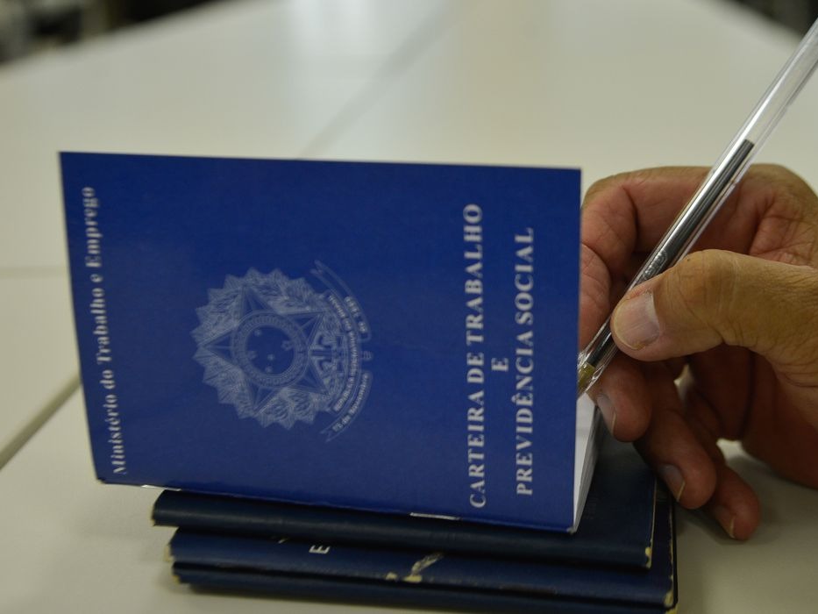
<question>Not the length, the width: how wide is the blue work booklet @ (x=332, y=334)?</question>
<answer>8.8 centimetres.</answer>
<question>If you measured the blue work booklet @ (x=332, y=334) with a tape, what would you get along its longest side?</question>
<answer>13.1 centimetres.</answer>
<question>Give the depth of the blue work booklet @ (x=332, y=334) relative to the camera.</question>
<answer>37.9 centimetres.</answer>
